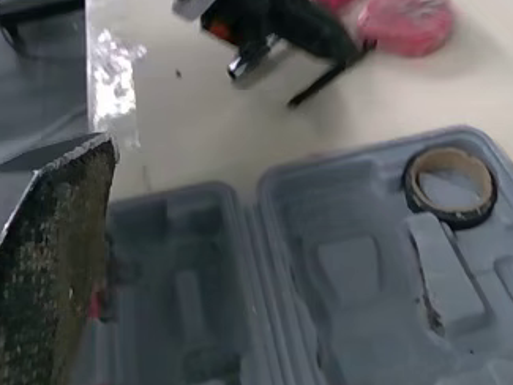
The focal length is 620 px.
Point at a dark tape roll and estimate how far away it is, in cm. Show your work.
Pixel: (445, 158)
Endpoints: (408, 167), (493, 205)
Size in the image = √((493 - 408)² + (205 - 167)²) = 93 px
Physical size ≈ 4.3 cm
Distance from the camera = focal length × physical size / size in the image = 620 × 4.3 / 93 = 28.7 cm
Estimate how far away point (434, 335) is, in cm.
24.5
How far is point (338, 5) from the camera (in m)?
0.43
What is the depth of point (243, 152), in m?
0.34
